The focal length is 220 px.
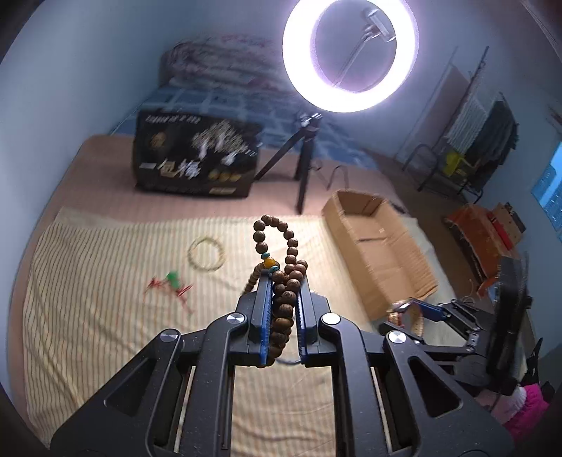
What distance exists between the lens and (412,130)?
1.784m

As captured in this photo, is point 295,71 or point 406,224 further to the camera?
point 406,224

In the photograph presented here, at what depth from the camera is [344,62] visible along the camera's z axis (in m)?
0.280

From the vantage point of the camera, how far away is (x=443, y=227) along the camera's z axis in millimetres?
1411

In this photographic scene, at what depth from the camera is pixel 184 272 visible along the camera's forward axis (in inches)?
11.22

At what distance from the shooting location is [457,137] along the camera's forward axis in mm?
1403

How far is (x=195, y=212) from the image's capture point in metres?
0.368

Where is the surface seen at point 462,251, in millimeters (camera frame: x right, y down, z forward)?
(1473, 236, 1290)

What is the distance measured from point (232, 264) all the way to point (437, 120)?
2.484 metres

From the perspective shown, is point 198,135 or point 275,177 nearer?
point 198,135

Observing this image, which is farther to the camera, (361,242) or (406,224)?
(406,224)

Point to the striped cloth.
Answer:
(105, 316)

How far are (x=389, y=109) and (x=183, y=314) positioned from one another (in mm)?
2119

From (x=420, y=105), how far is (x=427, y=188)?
844mm

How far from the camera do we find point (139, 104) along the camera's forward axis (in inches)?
25.55

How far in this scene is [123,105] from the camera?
51.8 centimetres

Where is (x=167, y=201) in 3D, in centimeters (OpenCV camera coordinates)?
(-21.0, -3.7, 36.1)

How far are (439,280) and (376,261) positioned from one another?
245mm
